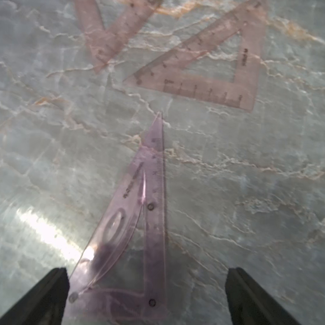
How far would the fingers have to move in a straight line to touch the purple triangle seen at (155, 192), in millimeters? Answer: 48 mm
